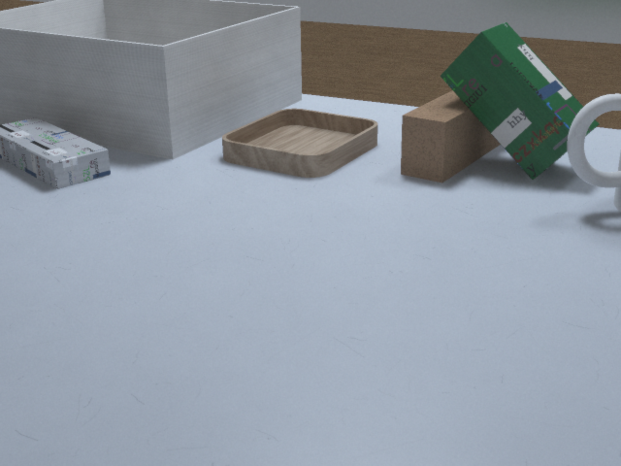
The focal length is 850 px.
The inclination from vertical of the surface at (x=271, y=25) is 0°.
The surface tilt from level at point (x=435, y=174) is 90°.
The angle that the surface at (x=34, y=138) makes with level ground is 0°.
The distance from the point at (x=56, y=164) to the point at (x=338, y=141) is 0.214 m.
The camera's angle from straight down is 66°.
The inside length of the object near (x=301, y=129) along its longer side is 0.095 m.
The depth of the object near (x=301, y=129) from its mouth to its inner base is 0.013 m.
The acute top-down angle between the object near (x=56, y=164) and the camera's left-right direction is 48°.
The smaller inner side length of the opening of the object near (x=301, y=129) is 0.085 m.
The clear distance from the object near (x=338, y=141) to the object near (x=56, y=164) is 0.084 m.
